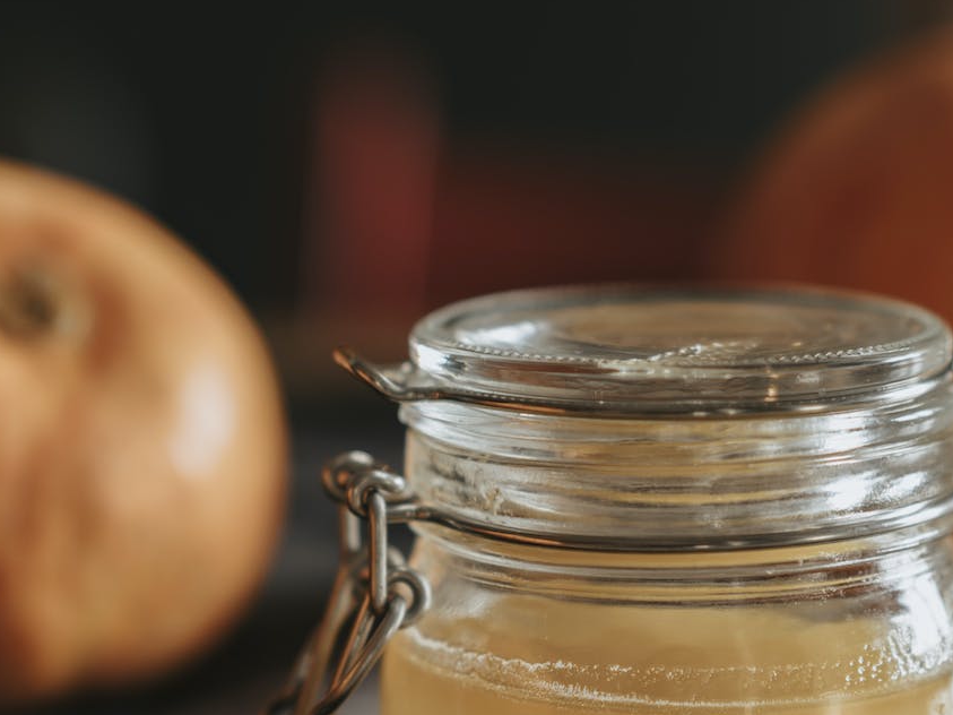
<question>How much does the jar lid at <673, 350> measure along its longest side (millimeters)?</question>
<answer>84 mm</answer>
<question>What's the depth of the jar lid at <673, 350> in this frame (millimeters)?</question>
<answer>443 mm</answer>
<question>Compute the norm of the vector from the glass jar at <675, 608> to the jar lid at <673, 350>. [millimeters]</question>
<answer>36 mm</answer>
